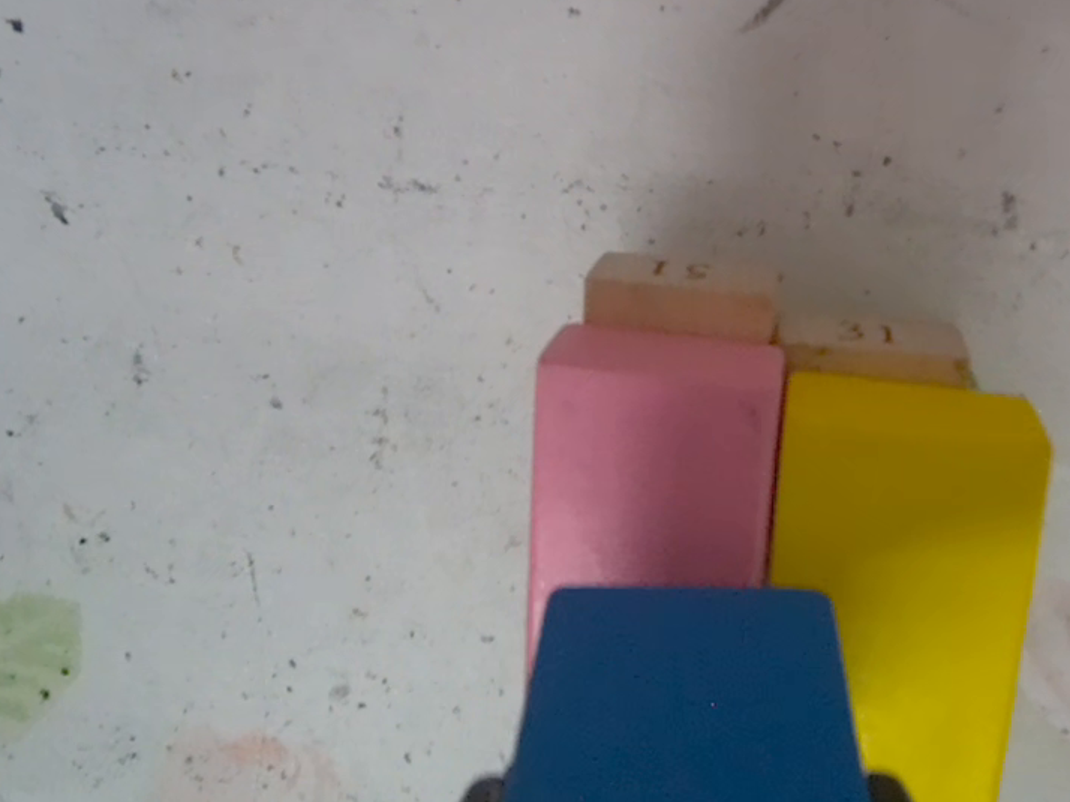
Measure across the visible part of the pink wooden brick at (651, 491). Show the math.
Physical size: about 2.7 cm
Edge pixels: (533, 486), (770, 497)
Size in pixels = sqrt((770 - 533)^2 + (497 - 486)^2) = 237 px
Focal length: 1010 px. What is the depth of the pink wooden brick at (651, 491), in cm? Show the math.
Distance from the camera = focal length * physical size / size in pixels = 1010 * 2.7 / 237 = 11.5 cm
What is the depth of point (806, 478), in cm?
11.4
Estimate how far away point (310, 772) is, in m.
0.21
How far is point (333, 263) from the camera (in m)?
0.18
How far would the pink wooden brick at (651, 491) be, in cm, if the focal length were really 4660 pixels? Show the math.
Distance from the camera = focal length * physical size / size in pixels = 4660 * 2.7 / 237 = 53.1 cm
